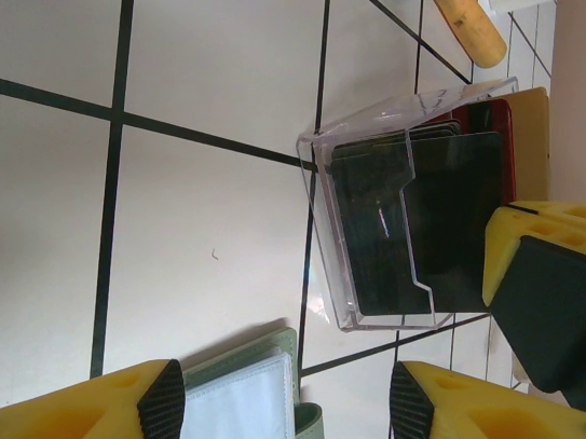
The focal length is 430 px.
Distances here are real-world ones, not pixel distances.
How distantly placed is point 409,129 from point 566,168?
0.532 m

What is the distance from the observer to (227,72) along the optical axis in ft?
0.536

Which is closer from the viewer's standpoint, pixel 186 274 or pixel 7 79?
pixel 7 79

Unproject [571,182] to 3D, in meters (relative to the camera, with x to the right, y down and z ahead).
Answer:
(0.390, -0.051, 0.605)

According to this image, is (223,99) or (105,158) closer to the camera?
(105,158)

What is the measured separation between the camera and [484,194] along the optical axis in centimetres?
18.5

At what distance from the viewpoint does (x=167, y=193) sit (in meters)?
0.146

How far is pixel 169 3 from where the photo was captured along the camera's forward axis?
0.470ft

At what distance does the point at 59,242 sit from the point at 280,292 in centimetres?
9.8

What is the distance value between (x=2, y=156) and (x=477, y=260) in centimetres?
18.2

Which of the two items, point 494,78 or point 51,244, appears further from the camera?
point 494,78

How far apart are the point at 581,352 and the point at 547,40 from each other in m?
0.559

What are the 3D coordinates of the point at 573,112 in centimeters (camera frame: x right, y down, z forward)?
(39.4, -15.0, 60.8)

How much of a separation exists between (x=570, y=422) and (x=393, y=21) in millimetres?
244

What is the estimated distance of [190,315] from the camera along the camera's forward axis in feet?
0.509

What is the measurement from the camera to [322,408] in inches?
8.67

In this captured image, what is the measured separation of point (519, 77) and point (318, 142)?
37.2 centimetres

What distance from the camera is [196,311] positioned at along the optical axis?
158mm

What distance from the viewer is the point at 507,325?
0.537ft

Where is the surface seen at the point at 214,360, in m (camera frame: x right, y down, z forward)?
(-0.031, 0.055, 0.163)

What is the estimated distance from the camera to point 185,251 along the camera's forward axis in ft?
0.500

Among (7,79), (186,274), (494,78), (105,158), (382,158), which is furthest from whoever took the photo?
(494,78)

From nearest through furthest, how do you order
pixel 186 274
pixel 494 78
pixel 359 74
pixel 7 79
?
pixel 7 79 → pixel 186 274 → pixel 359 74 → pixel 494 78
